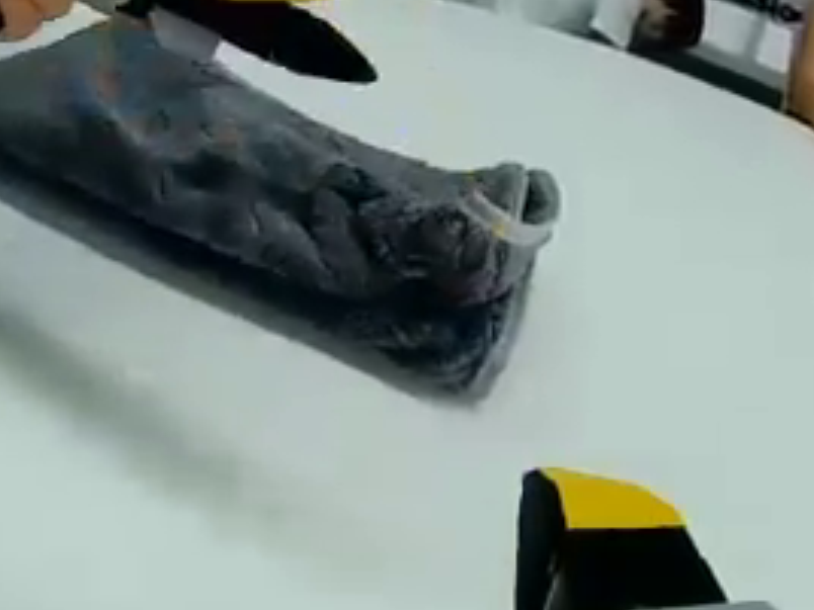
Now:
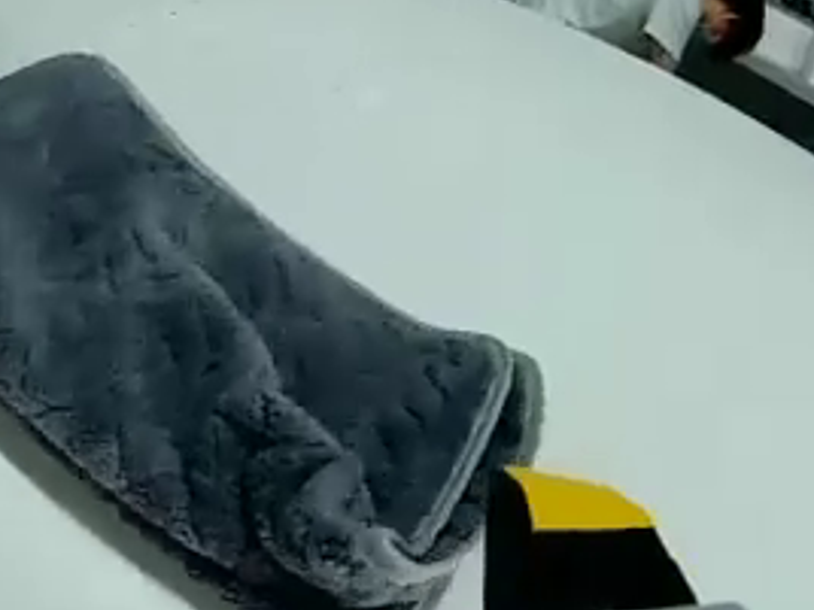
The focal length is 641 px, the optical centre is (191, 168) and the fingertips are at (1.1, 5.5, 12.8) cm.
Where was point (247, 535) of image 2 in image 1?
[370, 258]
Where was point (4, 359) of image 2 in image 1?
[132, 192]
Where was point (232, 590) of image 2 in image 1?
[356, 322]
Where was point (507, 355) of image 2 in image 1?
[524, 170]
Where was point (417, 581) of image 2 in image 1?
[510, 275]
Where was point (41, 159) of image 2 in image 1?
[123, 80]
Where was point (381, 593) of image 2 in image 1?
[483, 287]
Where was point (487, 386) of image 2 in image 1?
[511, 185]
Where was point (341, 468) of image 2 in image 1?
[432, 207]
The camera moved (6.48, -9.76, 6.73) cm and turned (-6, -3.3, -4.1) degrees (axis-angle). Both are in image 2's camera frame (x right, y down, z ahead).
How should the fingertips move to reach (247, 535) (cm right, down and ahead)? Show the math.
Same point in image 1: (370, 258)
Lens distortion: too large to triangulate
Depth ≈ 17.6 cm
Right of the camera ≈ 1.8 cm
Down from the camera ≈ 11.5 cm
Offset = (right, down, depth) - fingertips = (1.8, 11.5, 17.6) - (1.1, 5.5, 12.8) = (0.7, 6.0, 4.8) cm
Between the fingers? no
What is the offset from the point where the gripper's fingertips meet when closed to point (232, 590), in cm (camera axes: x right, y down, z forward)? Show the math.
Same point in image 1: (356, 322)
Lens distortion: too large to triangulate
Depth ≈ 17.5 cm
Right of the camera ≈ 1.3 cm
Down from the camera ≈ 13.7 cm
Offset = (right, down, depth) - fingertips = (1.3, 13.7, 17.5) - (1.1, 5.5, 12.8) = (0.2, 8.2, 4.7) cm
Between the fingers? no
